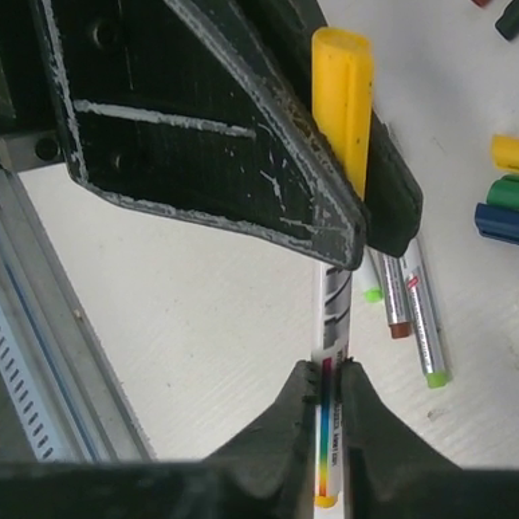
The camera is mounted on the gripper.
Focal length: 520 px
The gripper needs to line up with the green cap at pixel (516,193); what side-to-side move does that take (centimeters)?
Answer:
right: 8.1 cm
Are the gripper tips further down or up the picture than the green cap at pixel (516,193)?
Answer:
down
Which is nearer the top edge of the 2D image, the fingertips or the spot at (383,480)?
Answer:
the fingertips
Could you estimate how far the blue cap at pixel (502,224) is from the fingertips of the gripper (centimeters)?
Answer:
about 12.7 cm
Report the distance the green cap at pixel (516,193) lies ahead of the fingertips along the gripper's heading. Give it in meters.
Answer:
about 0.106 m
